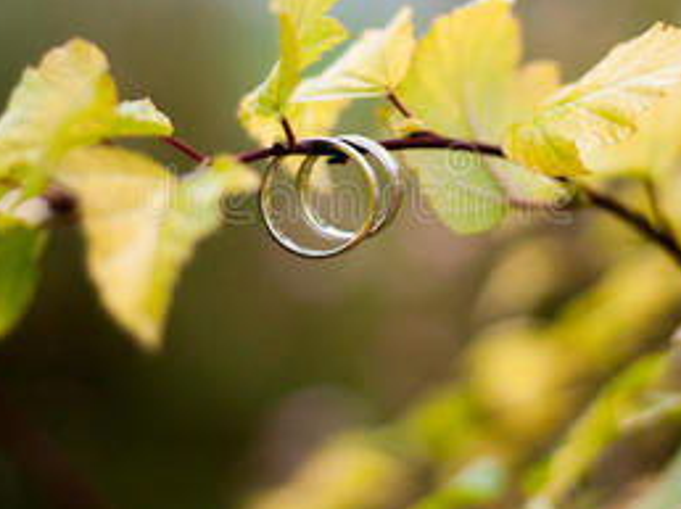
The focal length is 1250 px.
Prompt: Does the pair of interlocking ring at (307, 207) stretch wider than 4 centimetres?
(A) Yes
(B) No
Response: B

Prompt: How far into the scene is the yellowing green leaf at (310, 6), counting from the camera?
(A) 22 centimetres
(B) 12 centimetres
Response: A

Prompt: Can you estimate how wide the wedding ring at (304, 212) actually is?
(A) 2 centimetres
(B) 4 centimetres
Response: A

